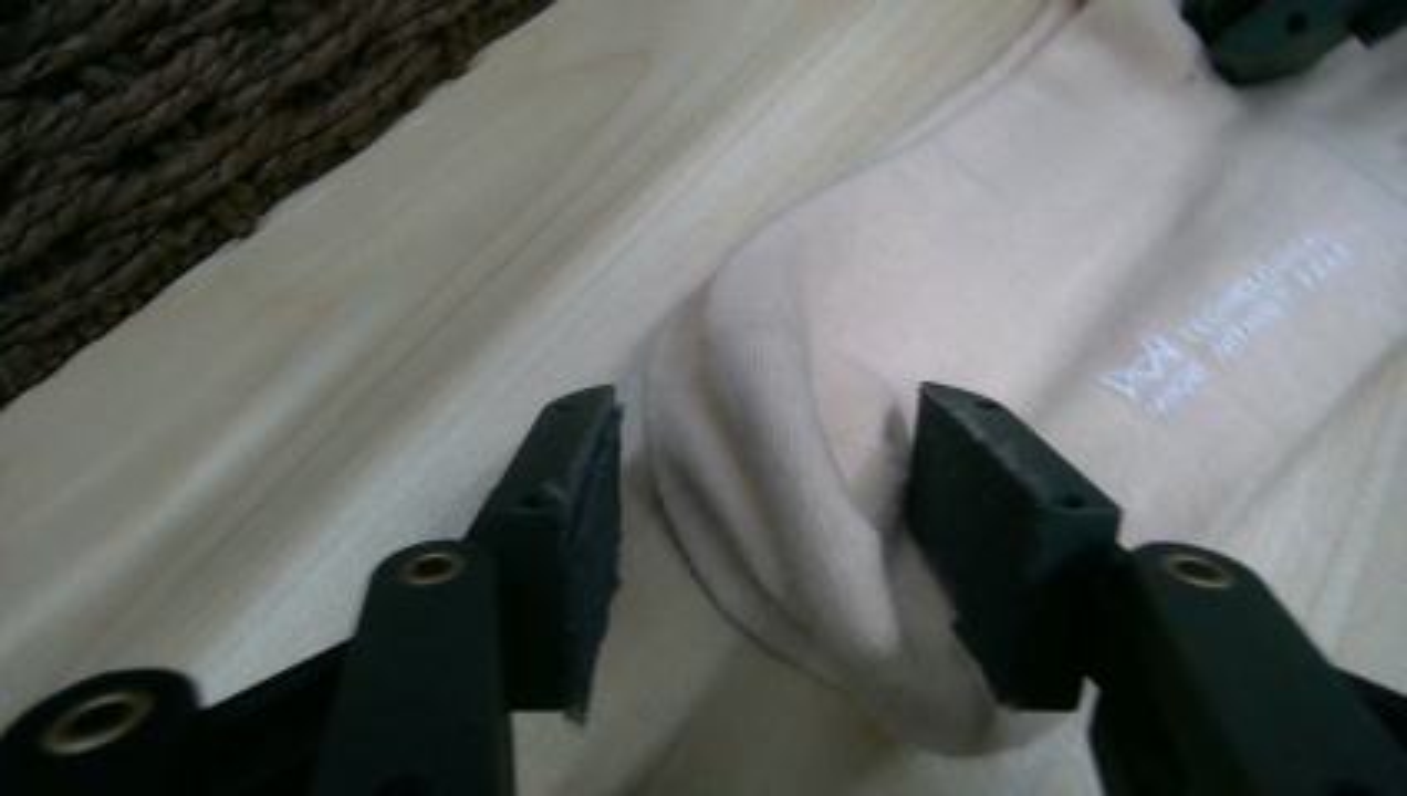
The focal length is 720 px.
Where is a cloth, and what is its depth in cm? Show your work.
Location: (1116, 253)
Edges: (892, 153), (1239, 505)
Apparent size = sqrt((1239 - 892)^2 + (505 - 153)^2) = 494 px
Real size ≈ 8.2 cm
Depth = focal length * real size / apparent size = 720 * 8.2 / 494 = 12.0 cm
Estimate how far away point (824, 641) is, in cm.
8.5
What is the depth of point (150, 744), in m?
0.049
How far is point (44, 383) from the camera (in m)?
0.115
